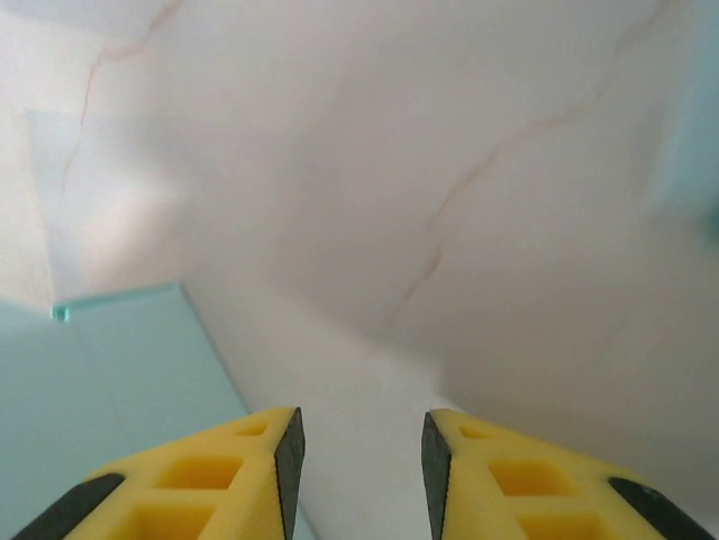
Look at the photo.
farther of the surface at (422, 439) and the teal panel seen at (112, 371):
The teal panel seen at (112, 371).
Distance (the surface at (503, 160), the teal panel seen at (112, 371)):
11.1 cm.
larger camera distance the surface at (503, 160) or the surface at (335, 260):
The surface at (335, 260).
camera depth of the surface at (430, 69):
8.9 cm.
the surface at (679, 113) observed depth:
6.7 cm.
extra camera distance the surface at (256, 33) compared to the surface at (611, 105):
4.3 cm.
